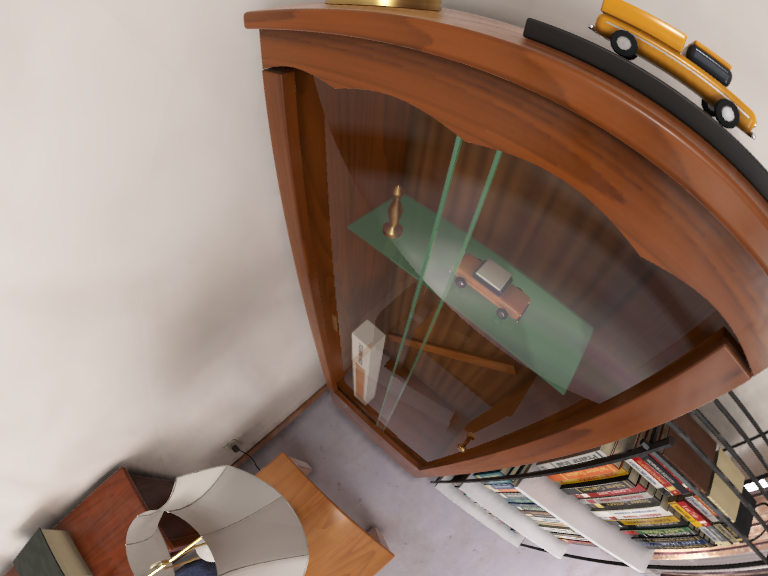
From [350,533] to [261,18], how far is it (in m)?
1.266

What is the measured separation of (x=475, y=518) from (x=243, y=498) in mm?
1248

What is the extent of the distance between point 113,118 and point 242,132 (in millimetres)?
222

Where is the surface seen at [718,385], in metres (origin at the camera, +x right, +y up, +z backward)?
(0.265, -0.077, -0.133)

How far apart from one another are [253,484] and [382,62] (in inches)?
27.78

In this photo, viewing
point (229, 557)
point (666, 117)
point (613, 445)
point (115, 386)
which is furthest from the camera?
point (115, 386)

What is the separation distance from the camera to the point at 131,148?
0.989ft

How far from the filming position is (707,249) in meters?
0.114

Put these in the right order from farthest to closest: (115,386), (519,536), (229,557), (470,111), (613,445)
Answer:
(519,536)
(115,386)
(613,445)
(229,557)
(470,111)

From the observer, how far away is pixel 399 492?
1336 millimetres

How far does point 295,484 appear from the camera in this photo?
0.898 meters

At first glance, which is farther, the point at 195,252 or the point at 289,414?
the point at 289,414

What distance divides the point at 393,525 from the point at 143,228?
1.588 metres

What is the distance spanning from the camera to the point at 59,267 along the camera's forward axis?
0.285 m

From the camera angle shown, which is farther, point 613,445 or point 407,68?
point 613,445

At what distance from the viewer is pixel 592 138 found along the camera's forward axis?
5.53 inches

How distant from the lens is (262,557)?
35.2 centimetres

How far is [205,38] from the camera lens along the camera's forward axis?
0.278 metres

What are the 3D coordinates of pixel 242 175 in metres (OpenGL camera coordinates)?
(-0.255, 0.203, -0.495)

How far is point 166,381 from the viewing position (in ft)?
2.042

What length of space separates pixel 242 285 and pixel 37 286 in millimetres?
458

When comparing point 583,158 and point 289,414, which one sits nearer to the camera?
point 583,158

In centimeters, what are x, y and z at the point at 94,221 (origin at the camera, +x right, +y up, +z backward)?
(-42.7, 9.8, -30.9)
